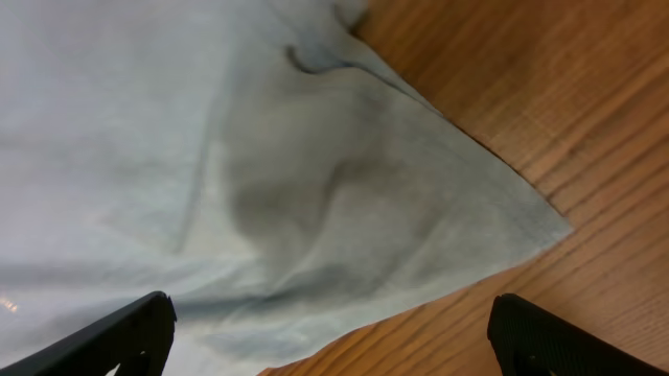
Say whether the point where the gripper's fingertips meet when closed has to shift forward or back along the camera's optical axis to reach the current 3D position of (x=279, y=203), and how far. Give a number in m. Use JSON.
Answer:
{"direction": "forward", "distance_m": 0.071}

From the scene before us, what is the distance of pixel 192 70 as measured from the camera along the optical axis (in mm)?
141

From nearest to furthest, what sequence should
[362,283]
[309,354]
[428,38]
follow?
1. [428,38]
2. [362,283]
3. [309,354]

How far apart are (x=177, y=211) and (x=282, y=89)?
0.278ft

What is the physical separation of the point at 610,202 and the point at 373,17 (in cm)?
13.3

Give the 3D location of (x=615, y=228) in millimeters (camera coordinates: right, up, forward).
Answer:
(132, -19, 156)

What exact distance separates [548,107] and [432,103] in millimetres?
46

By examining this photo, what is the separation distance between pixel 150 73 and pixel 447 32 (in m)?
0.12

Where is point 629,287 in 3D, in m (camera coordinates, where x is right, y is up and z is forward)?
(0.151, -0.051, 0.170)

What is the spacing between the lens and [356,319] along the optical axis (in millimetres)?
194

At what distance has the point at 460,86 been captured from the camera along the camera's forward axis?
0.14 m

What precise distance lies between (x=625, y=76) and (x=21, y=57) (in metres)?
0.25

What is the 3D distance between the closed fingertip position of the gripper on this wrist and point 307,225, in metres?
0.08

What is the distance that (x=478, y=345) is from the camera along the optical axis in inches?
7.69

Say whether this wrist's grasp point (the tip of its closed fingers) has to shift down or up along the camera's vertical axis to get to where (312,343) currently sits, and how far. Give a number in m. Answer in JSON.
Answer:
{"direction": "down", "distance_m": 0.061}

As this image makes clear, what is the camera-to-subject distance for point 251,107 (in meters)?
0.15

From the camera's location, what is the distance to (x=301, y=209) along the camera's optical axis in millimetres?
166

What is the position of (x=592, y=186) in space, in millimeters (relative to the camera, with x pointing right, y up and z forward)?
(115, 0, 149)

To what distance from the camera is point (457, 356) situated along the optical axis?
201 mm

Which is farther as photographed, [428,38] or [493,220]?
[493,220]

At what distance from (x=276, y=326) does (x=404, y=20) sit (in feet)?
0.57

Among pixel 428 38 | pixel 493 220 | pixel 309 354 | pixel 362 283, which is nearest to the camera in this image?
pixel 428 38

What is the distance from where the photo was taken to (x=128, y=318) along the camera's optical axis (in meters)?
0.07

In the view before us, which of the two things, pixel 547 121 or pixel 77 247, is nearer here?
pixel 547 121

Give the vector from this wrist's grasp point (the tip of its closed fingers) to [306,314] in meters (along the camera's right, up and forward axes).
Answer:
(-0.014, -0.040, 0.101)

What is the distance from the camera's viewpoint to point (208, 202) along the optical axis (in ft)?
0.55

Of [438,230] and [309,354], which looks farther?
[309,354]
